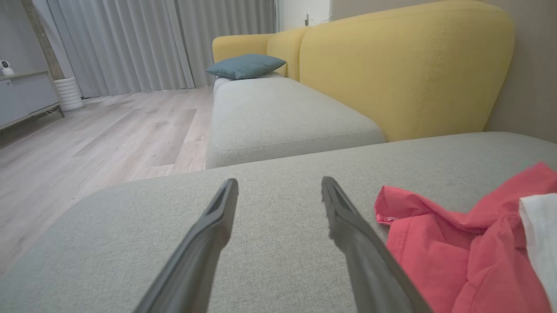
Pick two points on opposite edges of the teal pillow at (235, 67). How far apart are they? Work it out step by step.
Physical size ≈ 65.3 cm
Edges: (206, 70), (286, 62)
Apparent size = sqrt((286 - 206)^2 + (70 - 62)^2) = 80 px
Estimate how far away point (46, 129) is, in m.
1.879
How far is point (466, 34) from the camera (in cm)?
50.1
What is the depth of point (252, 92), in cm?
104.7
